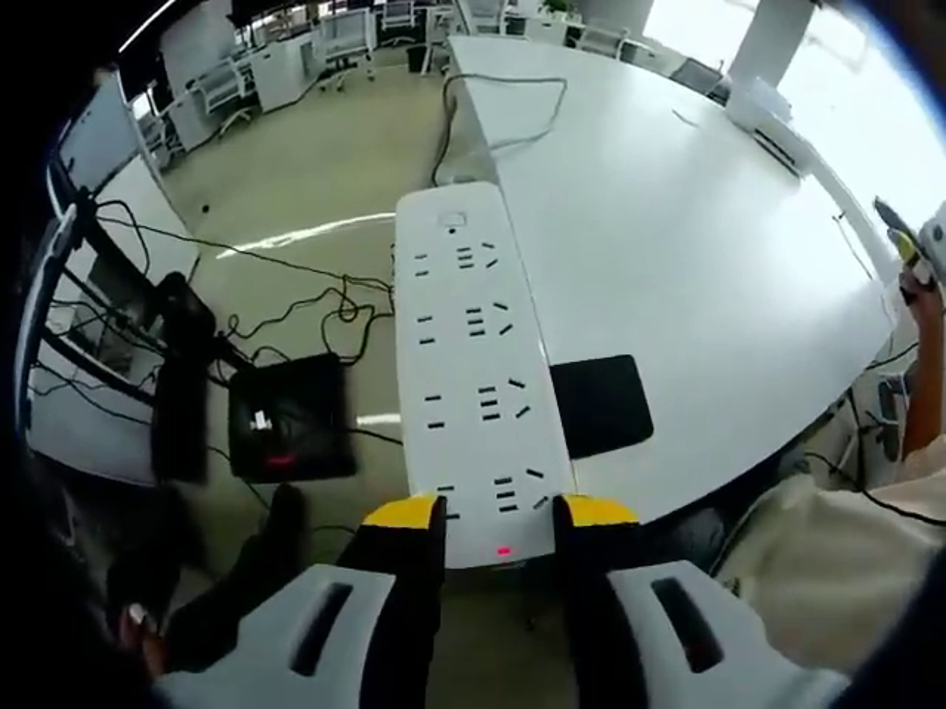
Q1. Width of the smooth white plastic strip seen at column 470, row 370 please.
[A] 34 mm
[B] 72 mm
[C] 323 mm
[D] 153 mm
A1. [B]

Q2. From where the camera stands, is the smooth white plastic strip seen at column 470, row 370 or the counter seen at column 695, row 266 closer?
[A] the smooth white plastic strip
[B] the counter
A2. [A]

Q3. Tell me the distance between the smooth white plastic strip seen at column 470, row 370 and the counter seen at column 695, row 266.
[A] 208 mm
[B] 139 mm
[C] 311 mm
A3. [A]

